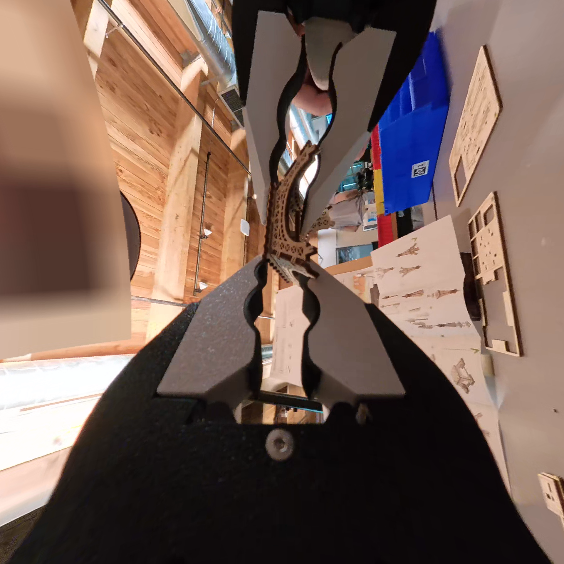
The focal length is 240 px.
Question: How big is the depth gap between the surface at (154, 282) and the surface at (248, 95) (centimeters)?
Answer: about 276.4 cm

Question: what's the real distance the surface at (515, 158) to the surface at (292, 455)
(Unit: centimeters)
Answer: about 29.1 cm

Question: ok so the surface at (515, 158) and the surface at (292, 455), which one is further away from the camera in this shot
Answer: the surface at (515, 158)

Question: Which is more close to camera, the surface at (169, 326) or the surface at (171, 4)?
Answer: the surface at (169, 326)

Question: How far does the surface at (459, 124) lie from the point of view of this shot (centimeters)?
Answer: about 32.8 cm

